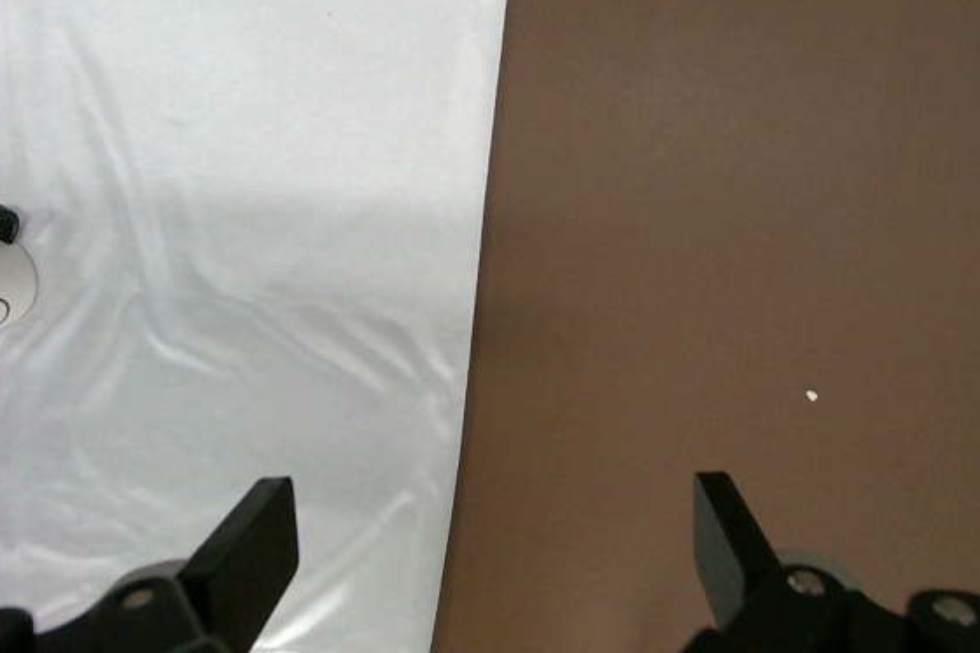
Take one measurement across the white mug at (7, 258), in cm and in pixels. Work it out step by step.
Actual size: about 10.0 cm
Opposite edges: (7, 209), (7, 324)
Apparent size = 324 - 209 = 115 px
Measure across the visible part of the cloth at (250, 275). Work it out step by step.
Actual size: about 39.9 cm
Opposite edges: (31, 252), (473, 299)
Apparent size = sqrt((473 - 31)^2 + (299 - 252)^2) = 444 px
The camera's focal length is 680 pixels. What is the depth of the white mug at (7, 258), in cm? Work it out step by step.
Depth = focal length * actual size / apparent size = 680 * 10.0 / 115 = 59.1 cm
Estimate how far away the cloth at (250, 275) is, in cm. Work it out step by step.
Depth = focal length * actual size / apparent size = 680 * 39.9 / 444 = 61.1 cm
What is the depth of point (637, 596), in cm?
61.9
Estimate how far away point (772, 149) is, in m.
0.565
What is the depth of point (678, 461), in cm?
60.1
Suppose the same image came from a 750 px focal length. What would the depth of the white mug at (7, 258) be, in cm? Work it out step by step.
Depth = focal length * actual size / apparent size = 750 * 10.0 / 115 = 65.2 cm
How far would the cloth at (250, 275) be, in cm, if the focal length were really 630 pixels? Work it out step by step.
Depth = focal length * actual size / apparent size = 630 * 39.9 / 444 = 56.6 cm
